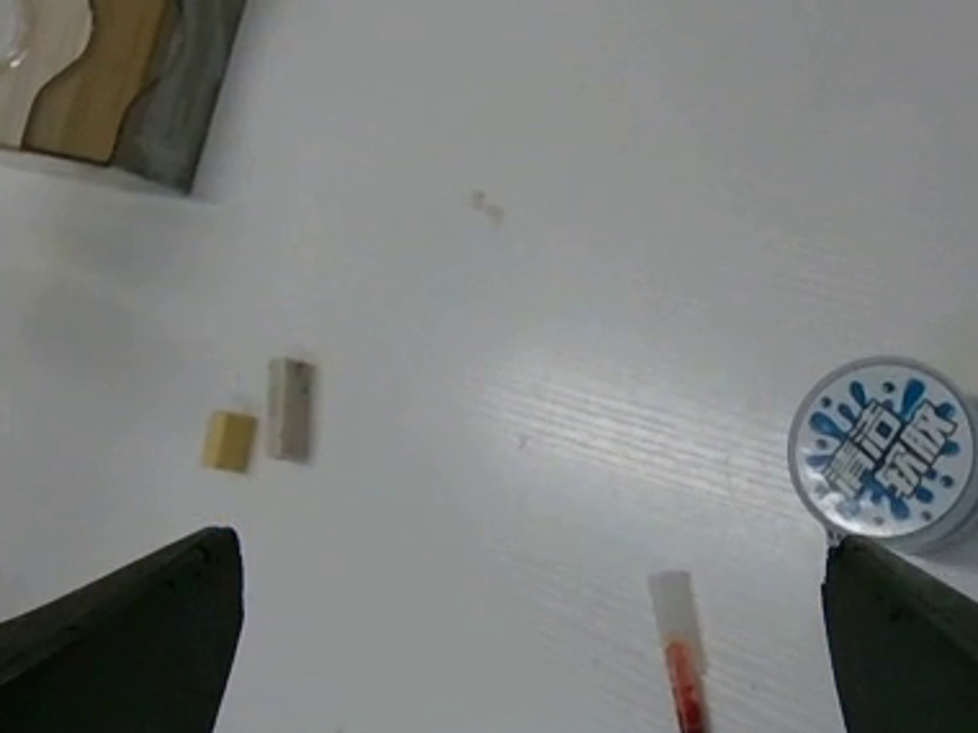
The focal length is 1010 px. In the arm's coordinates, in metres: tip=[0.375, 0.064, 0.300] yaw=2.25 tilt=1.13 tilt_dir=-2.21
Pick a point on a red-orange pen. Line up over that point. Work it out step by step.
Red-orange pen: pixel (667, 587)
Where the gripper would land: (895, 597)
Gap right in the image ≈ -0.094 m
Gap up in the image ≈ 0.006 m
Image right, in the arm's axes = (cos(yaw), sin(yaw)) = (cos(2.25), sin(2.25)) = (-0.628, 0.778)
Image up, in the arm's axes = (-sin(yaw), cos(yaw)) = (-0.778, -0.628)
Move = gap right × image right + gap up × image up = -0.094 × (-0.628, 0.778) + 0.006 × (-0.778, -0.628) = (0.054, -0.077) m
Target = tip + move = (0.375, 0.064) + (0.054, -0.077) = (0.429, -0.013) m
Length of the move = √(0.054² + (-0.077)²) = 0.094 m
Lined up already (within 0.02 m)? 0.094 ≥ 0.02, so no
